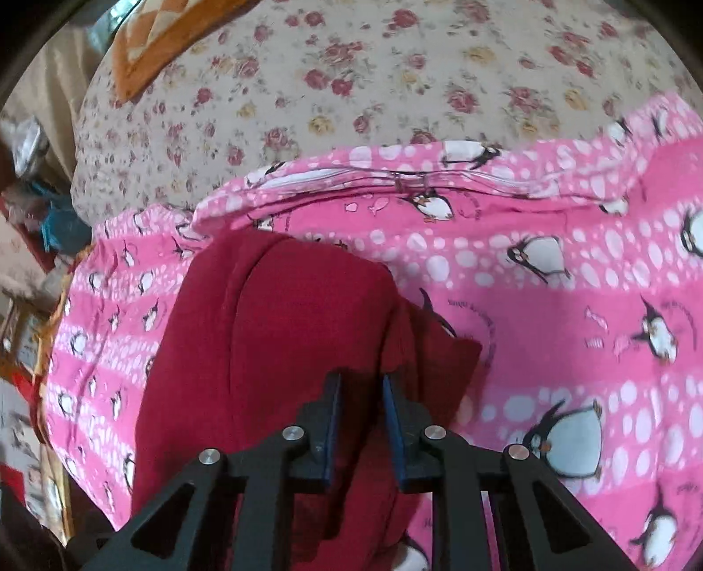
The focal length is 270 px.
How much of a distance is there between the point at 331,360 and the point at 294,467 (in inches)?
2.30

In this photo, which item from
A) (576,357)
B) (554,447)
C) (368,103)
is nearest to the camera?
(554,447)

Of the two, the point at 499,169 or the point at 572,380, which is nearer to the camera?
the point at 572,380

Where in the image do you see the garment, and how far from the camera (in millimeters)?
(272, 342), 127 millimeters

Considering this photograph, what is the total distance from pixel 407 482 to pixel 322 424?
0.105 feet

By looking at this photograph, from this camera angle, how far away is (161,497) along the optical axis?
4.1cm

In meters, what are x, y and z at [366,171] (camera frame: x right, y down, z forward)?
(0.012, -0.095, 0.214)

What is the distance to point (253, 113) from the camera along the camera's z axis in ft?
0.841

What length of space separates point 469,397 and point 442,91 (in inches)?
9.84

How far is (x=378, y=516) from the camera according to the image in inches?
3.36

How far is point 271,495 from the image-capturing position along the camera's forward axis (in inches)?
1.85

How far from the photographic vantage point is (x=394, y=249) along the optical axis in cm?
22.1

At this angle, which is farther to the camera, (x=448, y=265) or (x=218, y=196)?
(x=218, y=196)

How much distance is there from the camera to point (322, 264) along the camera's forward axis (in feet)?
0.471

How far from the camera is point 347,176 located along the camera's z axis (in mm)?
219

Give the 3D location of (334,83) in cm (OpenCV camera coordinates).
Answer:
(-1.7, -20.4, 22.0)

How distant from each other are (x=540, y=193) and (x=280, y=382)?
236 mm

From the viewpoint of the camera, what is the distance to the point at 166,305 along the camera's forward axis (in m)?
0.322
